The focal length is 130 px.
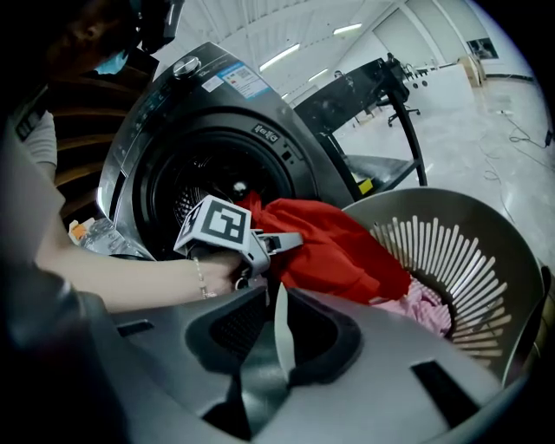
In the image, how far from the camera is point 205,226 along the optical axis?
0.435 feet

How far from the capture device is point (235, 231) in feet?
0.500

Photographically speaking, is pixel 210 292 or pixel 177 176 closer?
pixel 210 292

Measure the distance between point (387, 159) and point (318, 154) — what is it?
27.38 inches

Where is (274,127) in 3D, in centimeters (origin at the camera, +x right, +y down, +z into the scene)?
(-1.1, -20.3, 24.3)

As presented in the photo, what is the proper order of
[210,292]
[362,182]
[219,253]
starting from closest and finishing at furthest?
[210,292] → [219,253] → [362,182]

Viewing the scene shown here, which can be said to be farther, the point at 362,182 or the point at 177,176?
the point at 362,182

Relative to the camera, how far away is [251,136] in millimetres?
247

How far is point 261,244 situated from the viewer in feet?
0.572

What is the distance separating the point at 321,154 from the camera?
287mm

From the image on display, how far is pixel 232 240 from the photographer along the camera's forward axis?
0.145 m

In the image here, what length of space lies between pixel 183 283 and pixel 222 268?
4.9 cm

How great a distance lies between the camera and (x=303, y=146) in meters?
0.269

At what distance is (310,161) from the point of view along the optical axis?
0.940 ft

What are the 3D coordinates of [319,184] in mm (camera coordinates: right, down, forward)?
(99, -96, 311)

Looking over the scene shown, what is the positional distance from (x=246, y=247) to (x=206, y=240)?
46 millimetres

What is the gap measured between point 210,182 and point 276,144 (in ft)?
1.815
